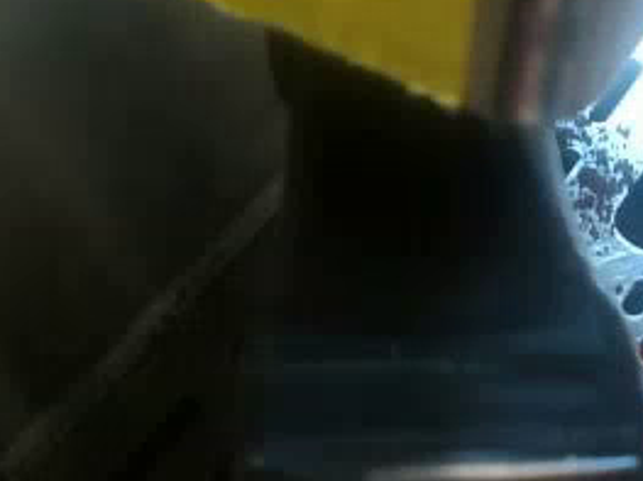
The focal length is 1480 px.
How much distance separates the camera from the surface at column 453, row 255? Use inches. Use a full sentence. Along the camera's viewing axis, the surface at column 453, row 255 is 4.2 inches out.
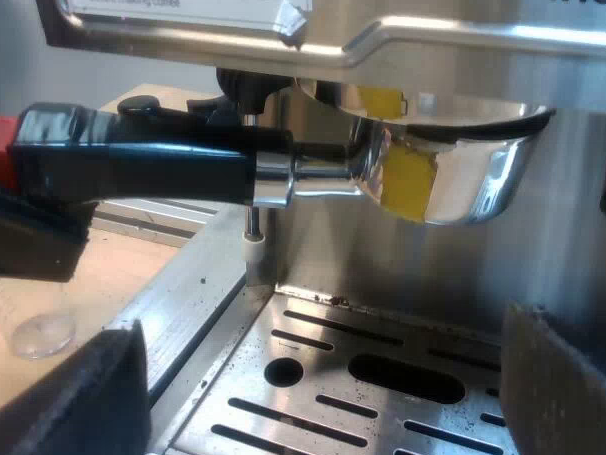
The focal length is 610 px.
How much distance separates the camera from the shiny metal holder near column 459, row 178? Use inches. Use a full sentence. Along the camera's viewing axis, the shiny metal holder near column 459, row 178 is 7.9 inches out.
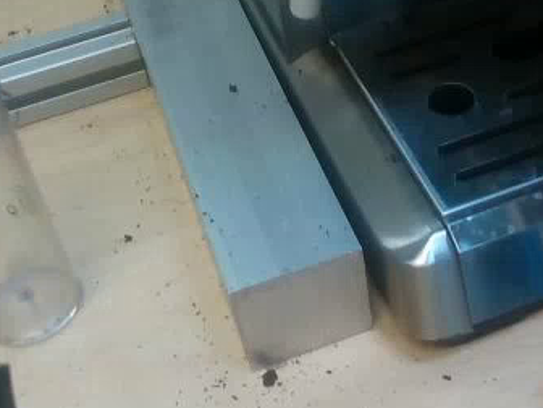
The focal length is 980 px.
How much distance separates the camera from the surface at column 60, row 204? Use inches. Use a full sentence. Along the camera's viewing axis, the surface at column 60, row 204 is 18.3 inches out.
